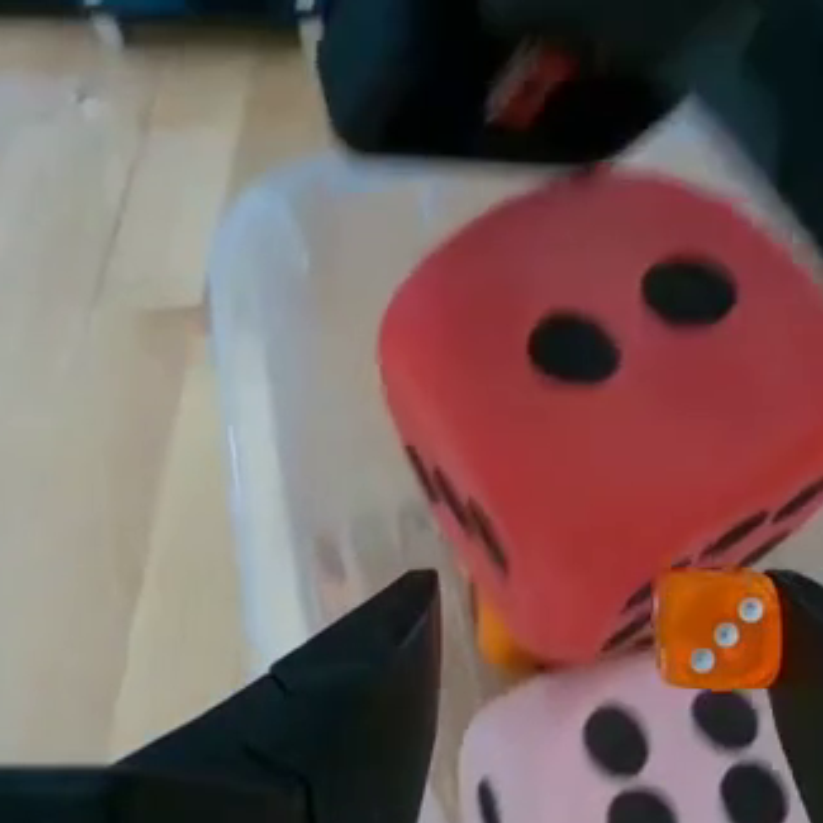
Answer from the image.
gripper goes 70 millimeters forward, fingertips past the pale pink die @ [634, 791]? True or false?
true

right or left: the pale pink die @ [634, 791] position relative to gripper in the photo?
right

Would the fingertips stop short of the red die @ [616, 403] with the gripper advancing 120 millimeters? True or false?
false

right or left: to end up in the horizontal centre of the frame, which way does the red die @ [616, 403] move?
left

